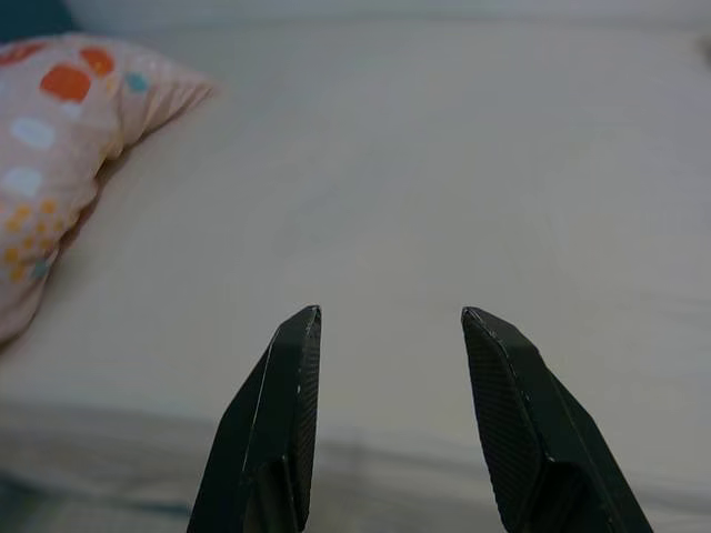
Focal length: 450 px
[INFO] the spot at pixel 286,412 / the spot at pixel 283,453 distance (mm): 8
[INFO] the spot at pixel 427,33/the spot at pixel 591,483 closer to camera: spot at pixel 591,483
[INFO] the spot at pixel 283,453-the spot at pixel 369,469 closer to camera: spot at pixel 283,453
